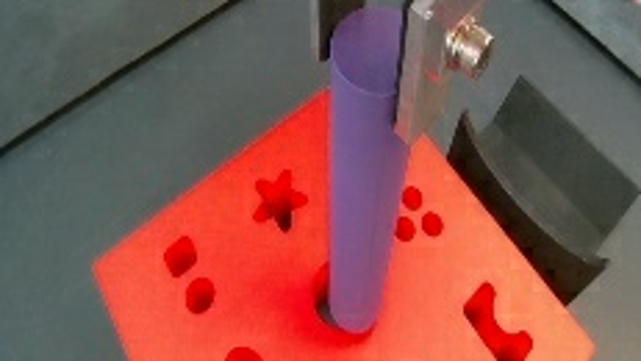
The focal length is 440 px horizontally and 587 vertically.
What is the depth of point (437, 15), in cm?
11.9
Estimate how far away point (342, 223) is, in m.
0.206
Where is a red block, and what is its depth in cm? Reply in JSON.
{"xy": [470, 356], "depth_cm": 26.1}
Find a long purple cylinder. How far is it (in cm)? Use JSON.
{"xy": [367, 162], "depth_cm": 17.0}
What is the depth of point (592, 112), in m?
0.415
